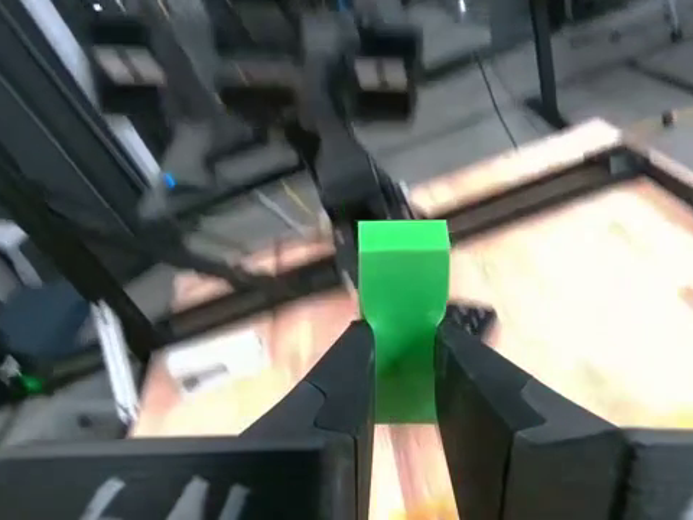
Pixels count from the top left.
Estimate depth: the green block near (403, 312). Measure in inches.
~3.9in.
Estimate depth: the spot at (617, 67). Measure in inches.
~103.7in.
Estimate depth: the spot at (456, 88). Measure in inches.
~125.4in.
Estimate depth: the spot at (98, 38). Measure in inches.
~9.2in.
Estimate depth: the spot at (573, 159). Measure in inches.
~25.4in.
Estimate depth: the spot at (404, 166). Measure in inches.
~102.4in.
